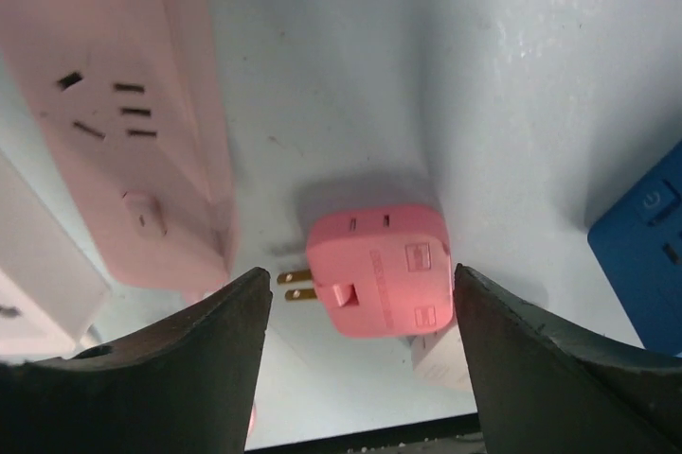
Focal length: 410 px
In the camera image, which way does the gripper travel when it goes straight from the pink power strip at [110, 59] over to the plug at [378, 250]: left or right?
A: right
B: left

A

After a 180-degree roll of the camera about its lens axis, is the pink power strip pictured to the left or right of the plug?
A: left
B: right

B

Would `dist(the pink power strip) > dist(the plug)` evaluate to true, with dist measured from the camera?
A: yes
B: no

B

